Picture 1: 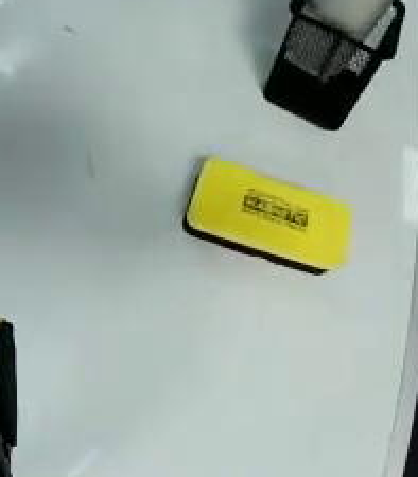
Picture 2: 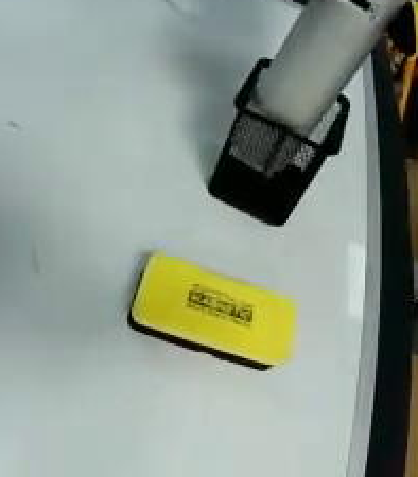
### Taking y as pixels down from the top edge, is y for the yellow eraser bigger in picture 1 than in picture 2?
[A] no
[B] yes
A

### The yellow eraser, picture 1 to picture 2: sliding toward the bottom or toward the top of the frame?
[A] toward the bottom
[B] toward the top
A

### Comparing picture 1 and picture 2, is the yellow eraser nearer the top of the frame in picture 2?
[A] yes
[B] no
B

